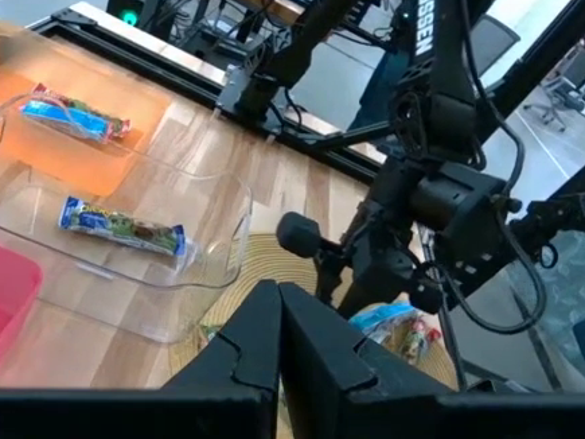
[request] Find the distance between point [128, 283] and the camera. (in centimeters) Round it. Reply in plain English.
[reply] The estimated depth of point [128, 283] from the camera is 43 cm.
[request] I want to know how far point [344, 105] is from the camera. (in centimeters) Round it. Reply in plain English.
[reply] From the lens, point [344, 105] is about 327 cm away.
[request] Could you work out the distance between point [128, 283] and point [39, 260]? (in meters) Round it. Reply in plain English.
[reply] The direct distance between point [128, 283] and point [39, 260] works out to 0.09 m.
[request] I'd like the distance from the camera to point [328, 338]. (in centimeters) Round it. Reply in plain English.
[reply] The estimated depth of point [328, 338] from the camera is 7 cm.
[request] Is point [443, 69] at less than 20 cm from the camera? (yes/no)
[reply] no
